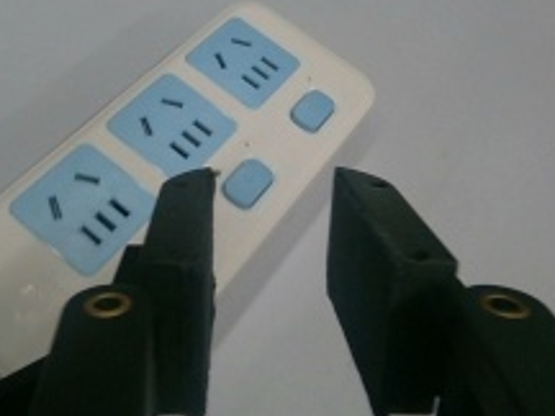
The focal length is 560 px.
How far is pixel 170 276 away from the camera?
76 millimetres

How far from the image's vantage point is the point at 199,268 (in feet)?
0.255

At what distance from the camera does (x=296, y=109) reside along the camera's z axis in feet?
0.670

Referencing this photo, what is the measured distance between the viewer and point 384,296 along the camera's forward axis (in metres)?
0.079

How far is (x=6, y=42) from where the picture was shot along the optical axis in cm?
21.9

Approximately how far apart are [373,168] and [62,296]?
141mm

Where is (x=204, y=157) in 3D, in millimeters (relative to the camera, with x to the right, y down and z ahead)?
(-25, -17, 186)

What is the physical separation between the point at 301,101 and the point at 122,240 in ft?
0.278

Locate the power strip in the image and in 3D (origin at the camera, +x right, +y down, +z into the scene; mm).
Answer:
(65,258), at (-62, 15, 159)

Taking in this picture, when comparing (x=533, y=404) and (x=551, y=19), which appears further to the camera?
(x=551, y=19)

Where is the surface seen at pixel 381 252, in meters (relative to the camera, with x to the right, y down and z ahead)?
(0.014, 0.006, 0.081)

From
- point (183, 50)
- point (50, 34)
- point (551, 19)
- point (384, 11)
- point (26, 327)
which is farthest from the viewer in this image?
point (551, 19)

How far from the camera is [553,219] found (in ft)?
0.844

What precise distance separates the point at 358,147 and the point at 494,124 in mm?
75

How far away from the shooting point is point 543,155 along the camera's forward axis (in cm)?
27.3

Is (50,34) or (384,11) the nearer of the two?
(50,34)

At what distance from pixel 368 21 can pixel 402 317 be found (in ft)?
0.763

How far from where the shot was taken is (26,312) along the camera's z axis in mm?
150
